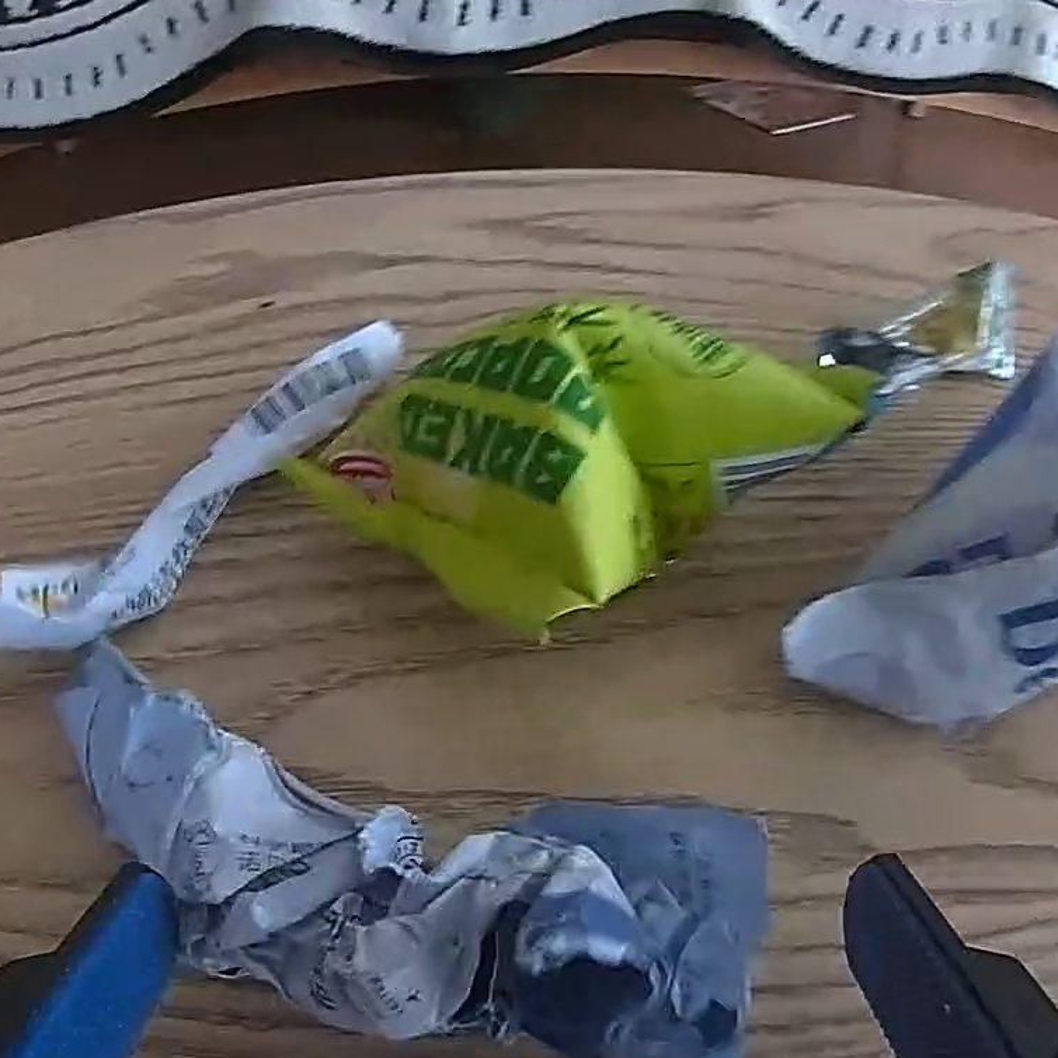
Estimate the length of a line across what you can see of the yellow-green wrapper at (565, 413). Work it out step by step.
Real span ≈ 5.0 cm
Endpoints: (499, 320), (669, 559)
Apparent span = √((669 - 499)² + (559 - 320)²) = 293 px
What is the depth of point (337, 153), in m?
1.143
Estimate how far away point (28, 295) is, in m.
0.233
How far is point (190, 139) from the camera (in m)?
1.208
